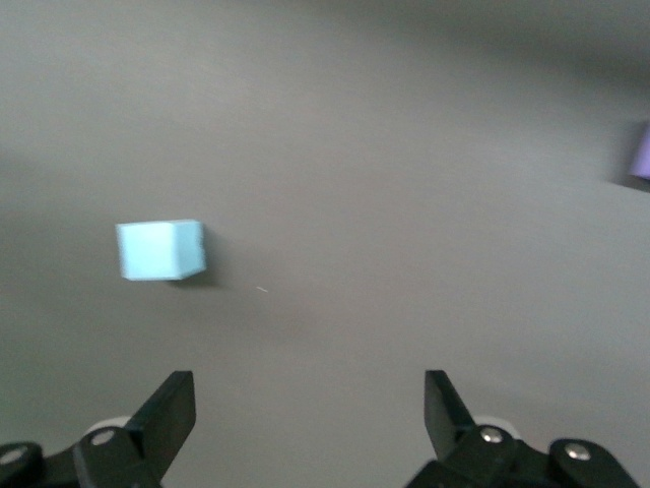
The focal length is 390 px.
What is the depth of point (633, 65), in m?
0.394
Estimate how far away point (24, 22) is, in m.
0.462
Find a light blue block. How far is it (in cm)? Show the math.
Pixel: (156, 249)
Endpoints: (120, 253), (202, 247)
Size in pixels = sqrt((202 - 120)**2 + (253 - 247)**2) = 82 px
Real size ~ 8.7 cm
Depth = focal length * real size / size in pixels = 390 * 8.7 / 82 = 41.4 cm
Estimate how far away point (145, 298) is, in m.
0.487
